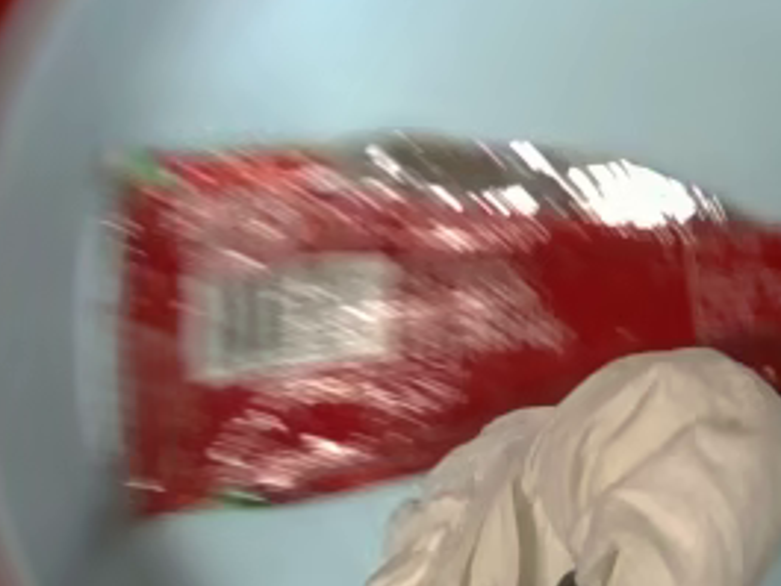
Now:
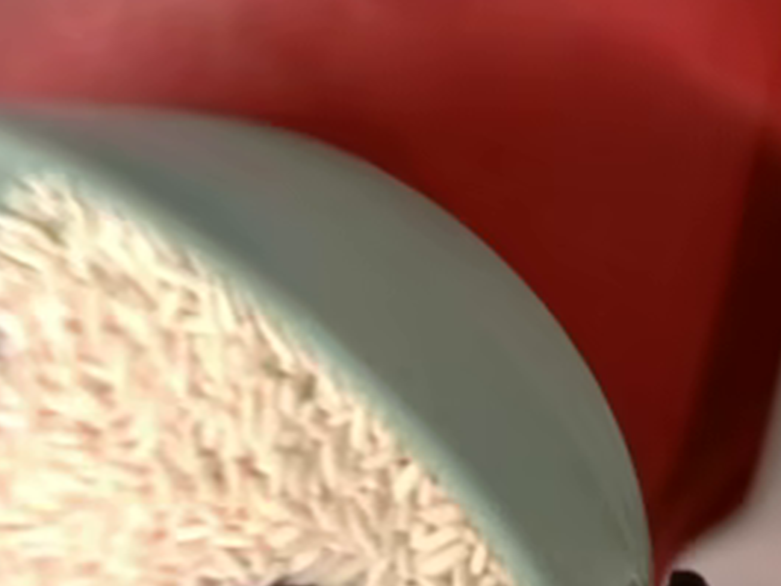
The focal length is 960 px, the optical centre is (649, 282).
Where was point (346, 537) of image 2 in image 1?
out of view
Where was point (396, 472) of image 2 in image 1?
out of view
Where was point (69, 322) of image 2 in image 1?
out of view
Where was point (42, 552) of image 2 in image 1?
out of view
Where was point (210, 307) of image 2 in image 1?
out of view
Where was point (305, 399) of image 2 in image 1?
out of view
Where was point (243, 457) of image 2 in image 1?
out of view
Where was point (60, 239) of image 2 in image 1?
out of view
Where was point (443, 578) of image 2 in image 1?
out of view
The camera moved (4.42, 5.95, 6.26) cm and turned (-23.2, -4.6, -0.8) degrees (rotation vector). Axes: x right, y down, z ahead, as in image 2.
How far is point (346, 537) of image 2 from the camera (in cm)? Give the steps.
Same point in image 1: out of view, so can't triangulate
Depth ≈ 11.9 cm
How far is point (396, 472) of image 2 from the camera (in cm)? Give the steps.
Same point in image 1: out of view, so can't triangulate
Depth ≈ 11.7 cm
